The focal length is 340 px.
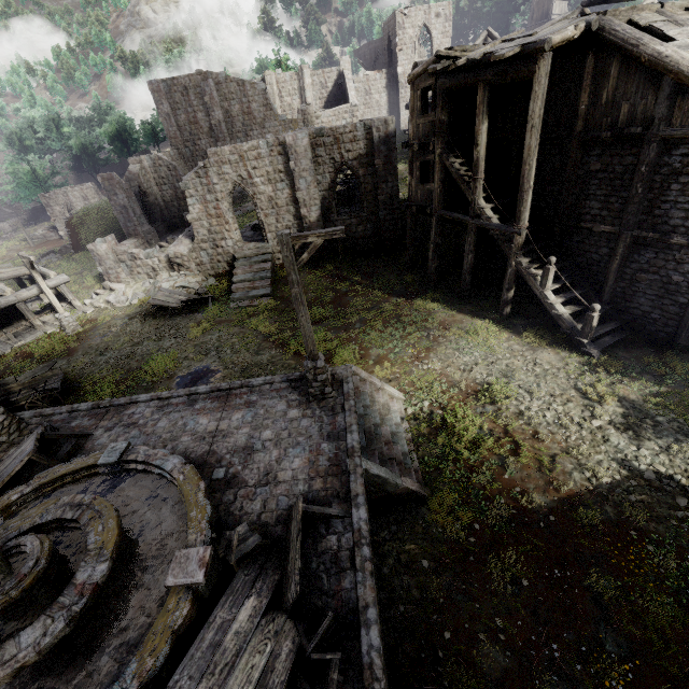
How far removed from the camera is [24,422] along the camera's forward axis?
36.3 feet

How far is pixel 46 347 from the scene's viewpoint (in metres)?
18.9

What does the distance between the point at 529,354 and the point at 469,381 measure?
8.98 ft

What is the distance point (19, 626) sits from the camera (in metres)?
5.48

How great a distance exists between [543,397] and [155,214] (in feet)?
106

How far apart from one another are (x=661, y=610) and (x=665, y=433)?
4826mm

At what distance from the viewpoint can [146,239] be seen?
27172 mm

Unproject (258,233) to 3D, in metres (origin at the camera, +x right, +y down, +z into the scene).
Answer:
(-6.51, -8.47, 26.19)

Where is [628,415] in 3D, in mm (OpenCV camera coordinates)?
(8222, 2044, 9984)

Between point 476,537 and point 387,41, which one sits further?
point 387,41

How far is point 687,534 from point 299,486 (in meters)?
8.37

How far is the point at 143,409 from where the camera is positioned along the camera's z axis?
1095 centimetres

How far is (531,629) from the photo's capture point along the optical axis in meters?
6.39

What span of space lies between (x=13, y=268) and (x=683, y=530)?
34.2 meters

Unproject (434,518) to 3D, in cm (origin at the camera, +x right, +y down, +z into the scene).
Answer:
(214, 414, 821)

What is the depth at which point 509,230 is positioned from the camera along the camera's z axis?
13.3 m

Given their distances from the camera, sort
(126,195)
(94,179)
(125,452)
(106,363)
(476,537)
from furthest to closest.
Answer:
(94,179) > (126,195) > (106,363) > (125,452) > (476,537)

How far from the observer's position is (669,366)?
1115 centimetres

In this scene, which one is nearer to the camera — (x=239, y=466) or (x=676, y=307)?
(x=239, y=466)

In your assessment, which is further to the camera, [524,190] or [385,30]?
[385,30]

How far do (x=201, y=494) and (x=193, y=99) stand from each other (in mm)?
41145

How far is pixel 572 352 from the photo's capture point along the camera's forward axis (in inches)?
495

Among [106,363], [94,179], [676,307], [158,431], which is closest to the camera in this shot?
[158,431]
